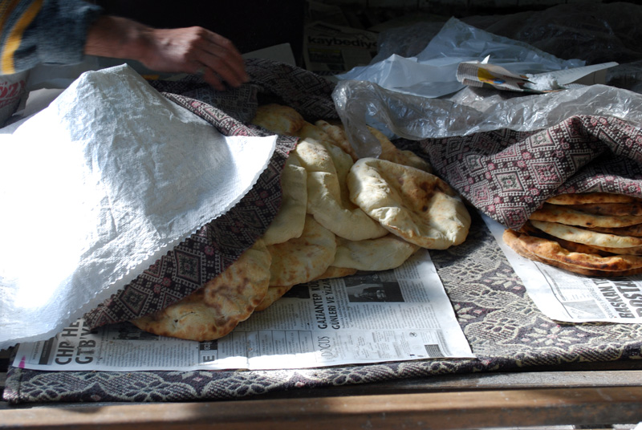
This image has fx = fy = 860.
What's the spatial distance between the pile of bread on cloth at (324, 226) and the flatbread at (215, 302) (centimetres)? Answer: 19.2
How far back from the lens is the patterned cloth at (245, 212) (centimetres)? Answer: 107.2
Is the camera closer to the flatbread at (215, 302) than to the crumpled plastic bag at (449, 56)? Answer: yes
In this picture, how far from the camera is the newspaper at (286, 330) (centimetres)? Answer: 104.3
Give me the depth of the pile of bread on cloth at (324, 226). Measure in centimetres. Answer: 112.9
